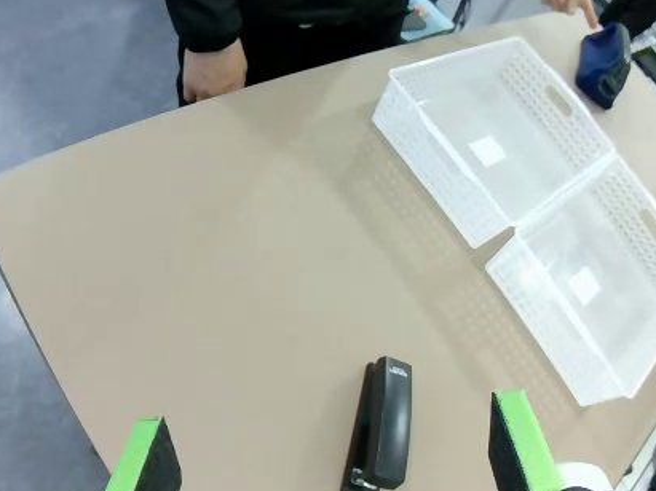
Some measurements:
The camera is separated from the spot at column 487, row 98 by 77.6 cm.
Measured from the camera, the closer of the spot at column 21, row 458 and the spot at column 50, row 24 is the spot at column 21, row 458.
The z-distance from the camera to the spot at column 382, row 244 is 58.5 cm.
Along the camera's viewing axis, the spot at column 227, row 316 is 48.6 cm out.
